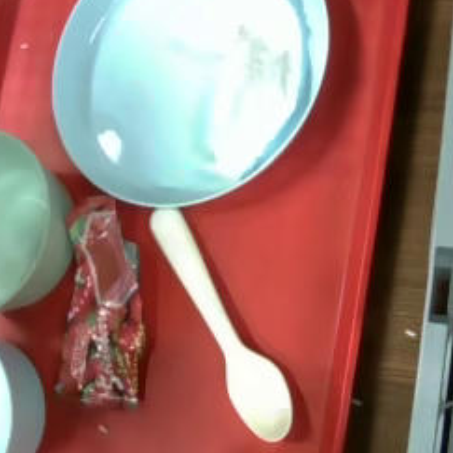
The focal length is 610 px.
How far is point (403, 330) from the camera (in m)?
0.33
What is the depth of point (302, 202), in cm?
35.4
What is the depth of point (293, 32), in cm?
35.6
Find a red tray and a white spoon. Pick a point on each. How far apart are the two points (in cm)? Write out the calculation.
Red tray: pixel (284, 233), depth ≈ 35.5 cm
White spoon: pixel (260, 392), depth ≈ 33.8 cm
Difference across the image ≈ 9.1 cm
Depth difference = 35.5 - 33.8 = 1.7 cm
Straight-line distance = √(difference across the image² + depth difference²) = √(9.1² + 1.7²) = 9.3 cm
